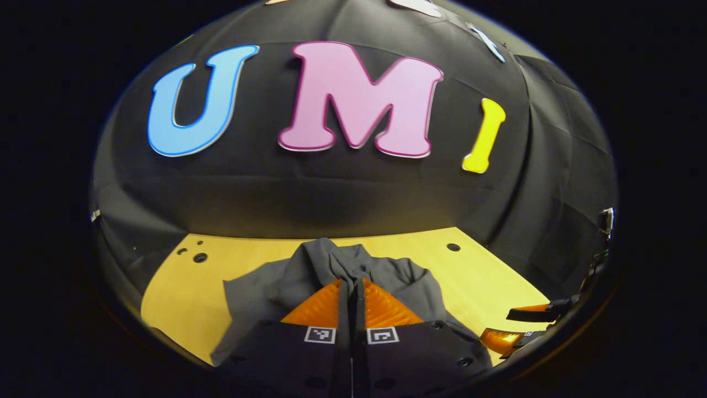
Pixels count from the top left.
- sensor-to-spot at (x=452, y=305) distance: 312 mm.
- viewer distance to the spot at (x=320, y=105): 311 mm.
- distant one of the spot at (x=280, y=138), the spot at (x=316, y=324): The spot at (x=280, y=138).
